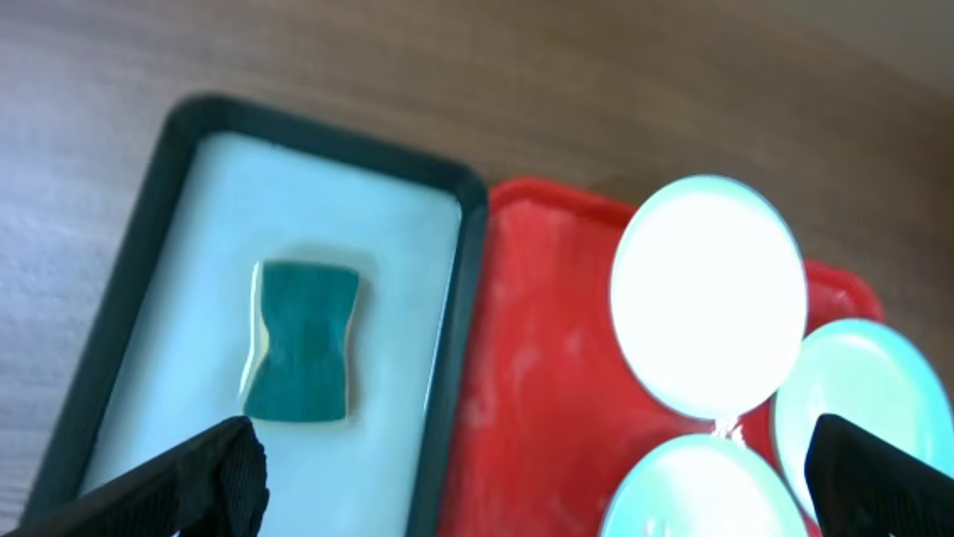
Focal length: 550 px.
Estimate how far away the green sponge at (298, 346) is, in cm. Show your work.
True size ≈ 8.8 cm
Endpoints: (291, 422), (306, 263)
Apparent size = √((306 − 291)² + (422 − 263)²) = 160 px
Distance = focal length × true size ÷ apparent size = 550 × 8.8 ÷ 160 = 30.2 cm
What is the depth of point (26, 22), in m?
0.316
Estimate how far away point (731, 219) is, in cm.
44.4
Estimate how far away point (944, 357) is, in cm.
54.9
